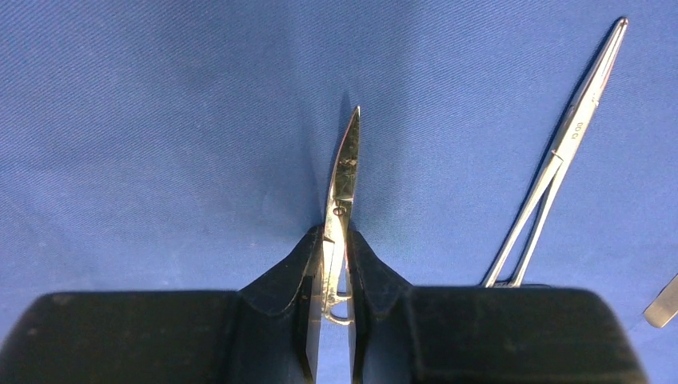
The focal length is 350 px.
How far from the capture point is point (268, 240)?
148 mm

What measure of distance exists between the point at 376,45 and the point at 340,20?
0.012 meters

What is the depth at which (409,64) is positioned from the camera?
0.333 ft

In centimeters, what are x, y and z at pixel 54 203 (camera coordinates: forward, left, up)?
(13.0, 10.8, -0.4)

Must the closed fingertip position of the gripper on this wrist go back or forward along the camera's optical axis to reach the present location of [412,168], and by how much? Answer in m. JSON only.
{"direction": "back", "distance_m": 0.023}

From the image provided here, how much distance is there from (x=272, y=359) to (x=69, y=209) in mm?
123

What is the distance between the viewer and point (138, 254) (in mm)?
151

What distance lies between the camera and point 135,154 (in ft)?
0.385

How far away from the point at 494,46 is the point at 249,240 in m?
0.115

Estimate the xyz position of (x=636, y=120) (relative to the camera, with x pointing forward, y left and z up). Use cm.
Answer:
(11.7, -10.2, 2.5)

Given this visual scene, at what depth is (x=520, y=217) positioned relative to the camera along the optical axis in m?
0.144

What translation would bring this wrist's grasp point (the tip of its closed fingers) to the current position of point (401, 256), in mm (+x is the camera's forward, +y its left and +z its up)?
(10, -32, -11)

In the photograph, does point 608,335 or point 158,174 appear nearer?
point 608,335

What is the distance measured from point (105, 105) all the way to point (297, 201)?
0.070 metres

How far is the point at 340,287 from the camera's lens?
0.174 m

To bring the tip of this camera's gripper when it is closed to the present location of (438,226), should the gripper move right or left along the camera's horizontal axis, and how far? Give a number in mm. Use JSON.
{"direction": "right", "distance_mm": 45}

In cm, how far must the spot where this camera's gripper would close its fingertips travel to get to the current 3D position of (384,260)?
3.0

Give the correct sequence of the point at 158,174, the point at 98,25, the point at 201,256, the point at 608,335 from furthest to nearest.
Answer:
the point at 201,256
the point at 158,174
the point at 98,25
the point at 608,335

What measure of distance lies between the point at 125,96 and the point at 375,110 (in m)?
0.077

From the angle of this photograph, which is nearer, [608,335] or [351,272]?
[608,335]

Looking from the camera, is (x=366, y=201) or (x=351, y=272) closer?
(x=351, y=272)

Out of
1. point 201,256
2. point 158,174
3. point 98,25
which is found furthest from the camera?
point 201,256

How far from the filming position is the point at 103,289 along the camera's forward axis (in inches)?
6.68

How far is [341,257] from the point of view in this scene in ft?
0.499

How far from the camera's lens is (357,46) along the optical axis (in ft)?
0.320

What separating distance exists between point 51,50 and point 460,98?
119mm

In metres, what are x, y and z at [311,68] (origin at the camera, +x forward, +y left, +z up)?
(0.101, 0.008, 0.037)
